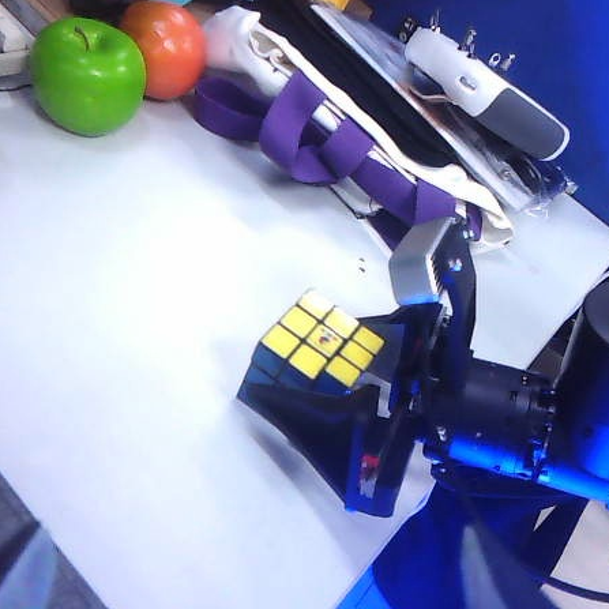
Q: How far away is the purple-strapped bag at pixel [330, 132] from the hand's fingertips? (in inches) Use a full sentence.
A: From the fingertips, the distance to the purple-strapped bag at pixel [330, 132] comes to 17.5 in.
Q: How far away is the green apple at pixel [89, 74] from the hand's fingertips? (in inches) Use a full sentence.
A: From the fingertips, the distance to the green apple at pixel [89, 74] comes to 16.1 in.
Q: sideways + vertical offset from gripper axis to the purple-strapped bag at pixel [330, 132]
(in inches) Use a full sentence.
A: To center the purple-strapped bag at pixel [330, 132] on the tool axis, the gripper moves 0.7 in right and 2.3 in down.
